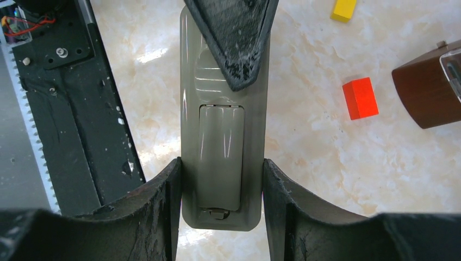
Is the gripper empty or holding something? holding something
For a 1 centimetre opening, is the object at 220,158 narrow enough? no
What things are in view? a long grey object with a rounded panel, a red-orange block, a yellow block, a brown object, black equipment with a toothed strip, and black gripper parts
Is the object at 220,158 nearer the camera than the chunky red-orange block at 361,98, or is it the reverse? object at 220,158
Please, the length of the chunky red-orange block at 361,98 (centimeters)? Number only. 5.0
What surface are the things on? a mottled beige surface
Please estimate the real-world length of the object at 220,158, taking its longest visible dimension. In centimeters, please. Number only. 5.6
